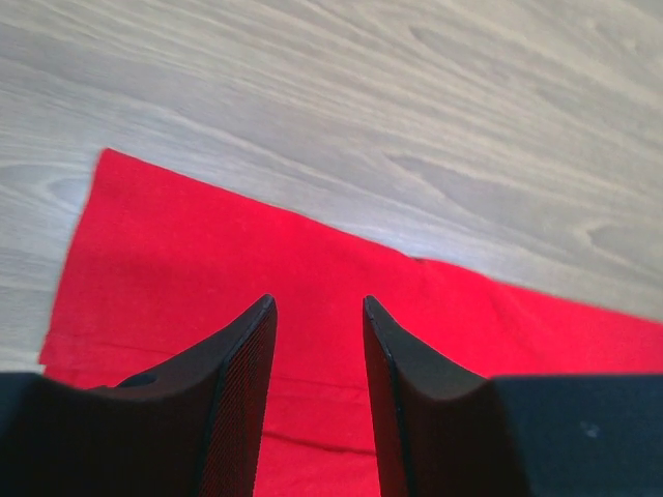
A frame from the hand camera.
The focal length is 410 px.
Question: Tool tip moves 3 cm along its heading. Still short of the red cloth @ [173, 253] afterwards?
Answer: yes

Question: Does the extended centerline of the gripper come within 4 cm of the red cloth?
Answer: no

